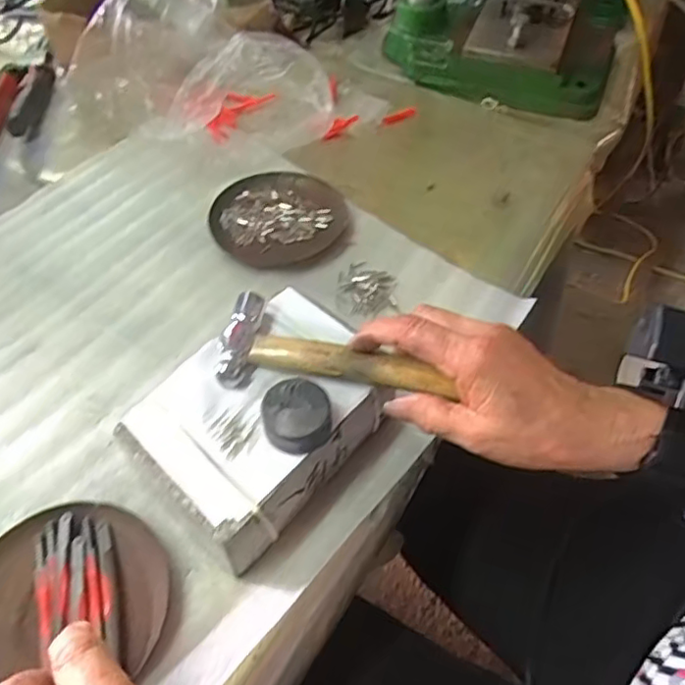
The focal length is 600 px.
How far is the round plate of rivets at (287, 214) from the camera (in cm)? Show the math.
Edge pixels: (208, 220), (350, 220)
True span ≈ 12.3 cm
Span in the image = 350 − 208 = 142 px
Distance from the camera = focal length × true span ÷ span in the image = 600 × 12.3 ÷ 142 = 52.0 cm
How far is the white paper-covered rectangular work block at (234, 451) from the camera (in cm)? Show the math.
Edge pixels: (166, 495), (351, 329)
True span ≈ 15.3 cm
Span in the image = √((351 − 166)² + (495 − 329)²) = 249 px
Distance from the camera = focal length × true span ÷ span in the image = 600 × 15.3 ÷ 249 = 36.9 cm
